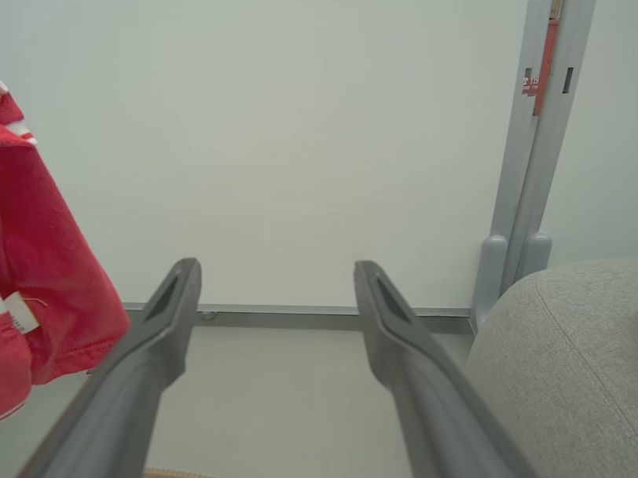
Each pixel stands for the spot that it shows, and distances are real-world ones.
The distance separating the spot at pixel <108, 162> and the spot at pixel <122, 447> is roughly 755 mm.
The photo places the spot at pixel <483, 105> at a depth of 627 mm.
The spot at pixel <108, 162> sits 695 mm from the camera.
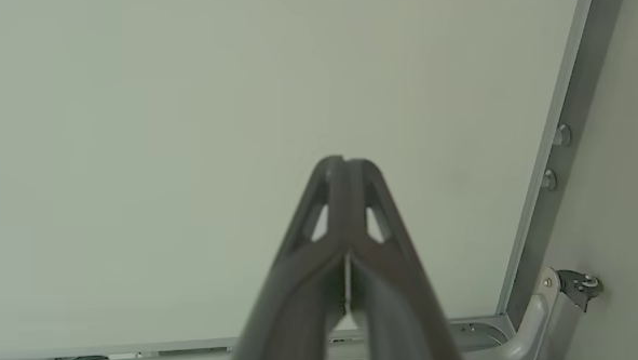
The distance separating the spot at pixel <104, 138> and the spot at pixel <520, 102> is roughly 626 mm.
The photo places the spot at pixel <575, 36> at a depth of 758 mm.
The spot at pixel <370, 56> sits 748 mm from the camera.
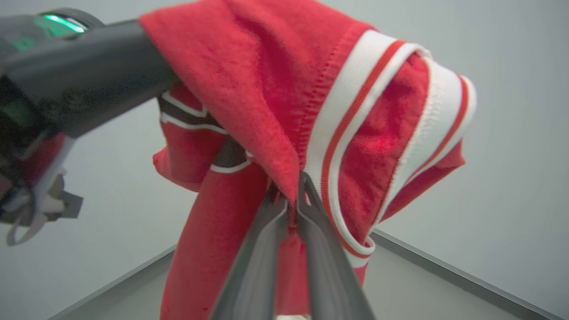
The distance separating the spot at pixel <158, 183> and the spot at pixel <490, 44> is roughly 793 mm.
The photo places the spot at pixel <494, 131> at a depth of 465 mm.
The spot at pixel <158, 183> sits 541 mm from the camera.
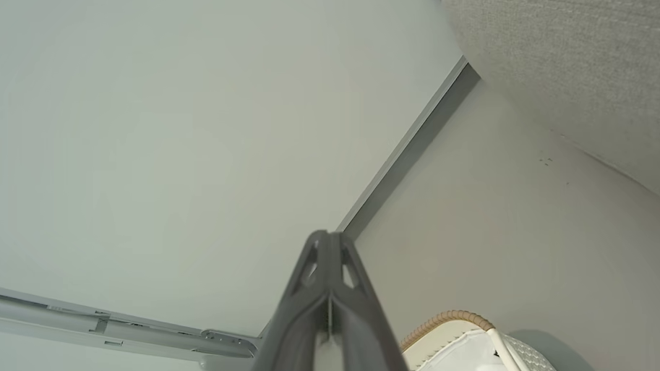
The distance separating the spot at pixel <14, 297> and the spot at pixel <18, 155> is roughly 391 mm.
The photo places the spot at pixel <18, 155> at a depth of 632 mm.
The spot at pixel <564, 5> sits 239 mm from the camera.
